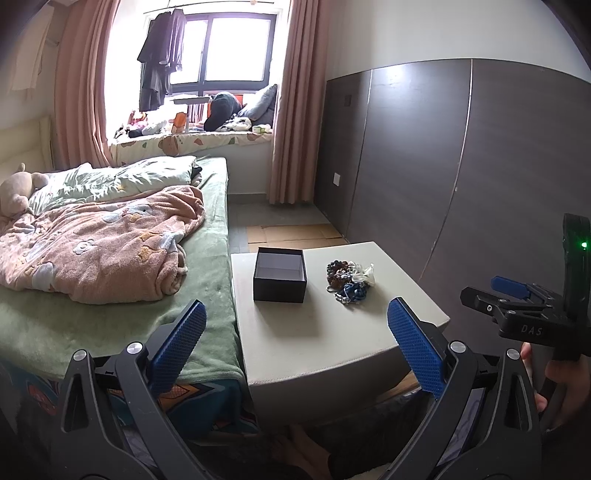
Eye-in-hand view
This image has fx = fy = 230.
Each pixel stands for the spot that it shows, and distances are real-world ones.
dist pixel (240, 381) to pixel (231, 345): 6.9 cm
measured depth of pixel (167, 302): 41.2 cm
distance from camera to pixel (438, 247): 82.8 cm
more distant: pixel (136, 339) or pixel (311, 292): pixel (311, 292)
range pixel (136, 339) to pixel (167, 302): 11.4 cm
